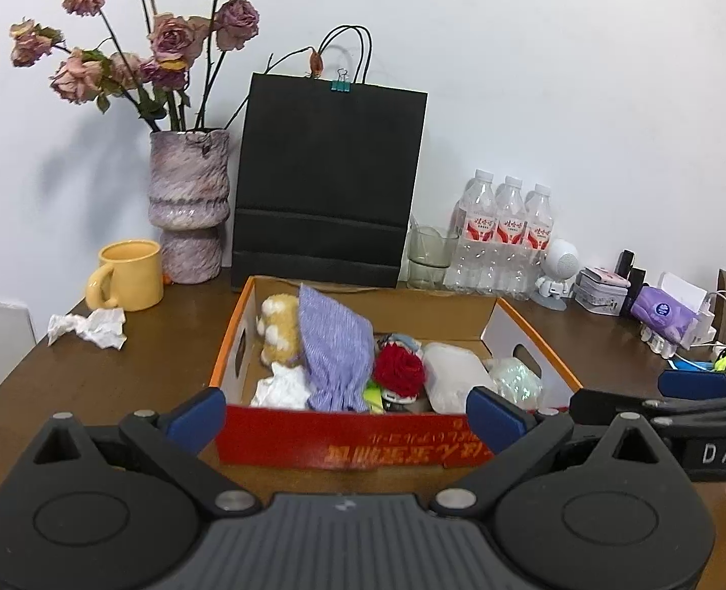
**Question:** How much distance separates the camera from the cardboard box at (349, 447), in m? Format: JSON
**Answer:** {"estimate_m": 0.271}

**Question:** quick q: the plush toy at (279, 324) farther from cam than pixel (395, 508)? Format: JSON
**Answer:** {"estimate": true}

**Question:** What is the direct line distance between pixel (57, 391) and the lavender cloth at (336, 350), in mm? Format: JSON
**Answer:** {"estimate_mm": 304}

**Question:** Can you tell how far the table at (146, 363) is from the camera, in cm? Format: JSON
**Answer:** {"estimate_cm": 36.7}

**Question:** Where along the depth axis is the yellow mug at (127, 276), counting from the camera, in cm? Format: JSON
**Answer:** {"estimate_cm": 43.3}

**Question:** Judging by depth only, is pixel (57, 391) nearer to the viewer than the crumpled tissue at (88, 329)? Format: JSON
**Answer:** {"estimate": true}

